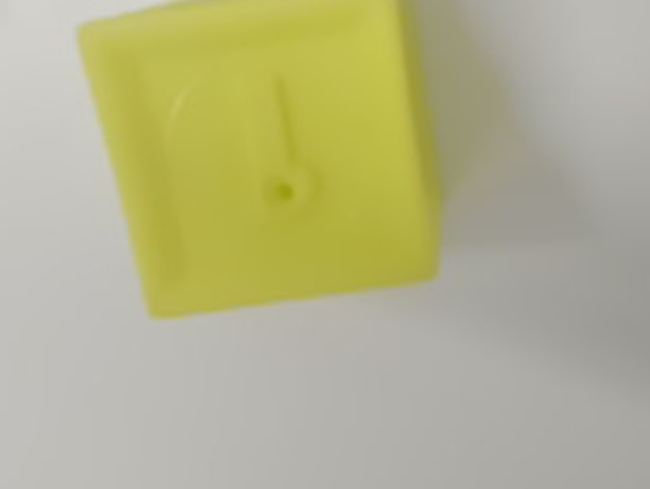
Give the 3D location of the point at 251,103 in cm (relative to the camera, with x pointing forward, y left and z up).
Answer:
(19.2, 1.3, 2.5)

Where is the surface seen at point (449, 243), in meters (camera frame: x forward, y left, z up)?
(0.244, -0.028, 0.000)

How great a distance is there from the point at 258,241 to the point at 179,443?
87mm

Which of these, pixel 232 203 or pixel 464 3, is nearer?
pixel 232 203

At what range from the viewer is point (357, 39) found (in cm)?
18.6

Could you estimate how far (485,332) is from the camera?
249 mm

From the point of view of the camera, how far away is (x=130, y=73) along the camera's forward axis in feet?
0.630

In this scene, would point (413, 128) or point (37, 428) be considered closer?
point (413, 128)

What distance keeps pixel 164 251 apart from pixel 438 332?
78 mm

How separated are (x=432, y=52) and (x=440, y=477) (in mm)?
102

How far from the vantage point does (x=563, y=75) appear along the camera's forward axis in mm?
231

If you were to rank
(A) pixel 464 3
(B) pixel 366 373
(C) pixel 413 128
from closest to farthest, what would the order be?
(C) pixel 413 128 → (A) pixel 464 3 → (B) pixel 366 373

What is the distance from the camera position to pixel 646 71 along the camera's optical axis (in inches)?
9.02

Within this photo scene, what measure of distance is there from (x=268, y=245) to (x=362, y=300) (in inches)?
2.29

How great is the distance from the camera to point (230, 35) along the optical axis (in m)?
0.189

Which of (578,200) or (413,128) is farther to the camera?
(578,200)

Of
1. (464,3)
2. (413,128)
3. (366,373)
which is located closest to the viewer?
(413,128)

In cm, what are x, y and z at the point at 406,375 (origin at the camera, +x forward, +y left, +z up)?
(25.4, -1.9, -3.1)

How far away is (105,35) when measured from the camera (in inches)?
7.48

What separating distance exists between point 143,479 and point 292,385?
0.045 m

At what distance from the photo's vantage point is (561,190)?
23.8 cm

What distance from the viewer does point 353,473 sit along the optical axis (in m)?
0.263

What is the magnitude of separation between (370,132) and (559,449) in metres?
0.107
